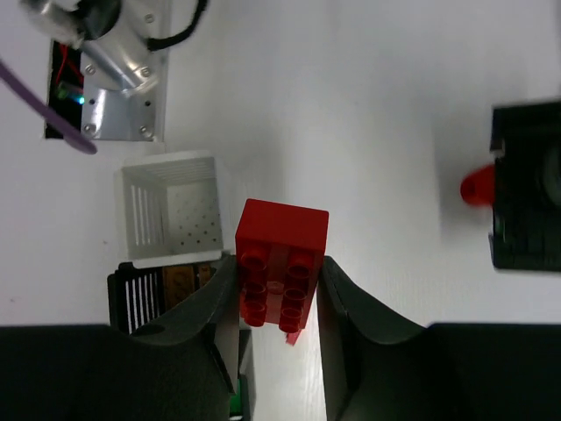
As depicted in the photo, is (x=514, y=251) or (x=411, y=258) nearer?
(x=514, y=251)

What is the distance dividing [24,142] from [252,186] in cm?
24.9

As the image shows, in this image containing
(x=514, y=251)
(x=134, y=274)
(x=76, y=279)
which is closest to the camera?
(x=514, y=251)

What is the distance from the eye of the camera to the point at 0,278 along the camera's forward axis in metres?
0.358

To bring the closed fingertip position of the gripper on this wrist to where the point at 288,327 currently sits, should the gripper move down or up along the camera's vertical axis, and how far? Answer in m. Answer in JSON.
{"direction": "down", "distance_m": 0.032}

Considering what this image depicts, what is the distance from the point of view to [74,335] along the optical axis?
0.034m

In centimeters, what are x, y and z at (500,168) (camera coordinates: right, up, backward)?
(16.4, 3.5, -26.3)

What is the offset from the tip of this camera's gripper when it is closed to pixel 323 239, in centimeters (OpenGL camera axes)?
(1.6, 1.3, 2.5)

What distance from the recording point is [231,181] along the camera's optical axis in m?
0.371

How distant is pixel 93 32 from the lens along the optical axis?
27.3 centimetres

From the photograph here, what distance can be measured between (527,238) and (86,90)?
432mm

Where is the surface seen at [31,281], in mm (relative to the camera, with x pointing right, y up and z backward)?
(-268, -70, -359)

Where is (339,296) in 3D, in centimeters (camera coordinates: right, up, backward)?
(1.5, -2.4, -9.9)

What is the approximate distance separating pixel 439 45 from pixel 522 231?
23.5cm

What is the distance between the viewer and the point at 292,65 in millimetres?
377

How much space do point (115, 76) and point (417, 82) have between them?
0.319 m

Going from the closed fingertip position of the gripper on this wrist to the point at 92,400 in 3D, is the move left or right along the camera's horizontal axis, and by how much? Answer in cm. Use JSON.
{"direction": "left", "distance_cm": 1.8}

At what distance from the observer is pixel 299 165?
14.66 inches

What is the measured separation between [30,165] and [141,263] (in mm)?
215

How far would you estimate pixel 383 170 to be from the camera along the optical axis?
0.373 m

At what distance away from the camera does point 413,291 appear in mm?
368

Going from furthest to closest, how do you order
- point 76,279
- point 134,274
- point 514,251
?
point 76,279 → point 134,274 → point 514,251

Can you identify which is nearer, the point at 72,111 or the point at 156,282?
the point at 156,282

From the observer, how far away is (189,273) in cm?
36.1

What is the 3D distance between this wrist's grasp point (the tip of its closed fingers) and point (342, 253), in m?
0.229

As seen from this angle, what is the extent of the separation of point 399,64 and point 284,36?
0.428 ft

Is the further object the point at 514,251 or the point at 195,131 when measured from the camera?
the point at 195,131
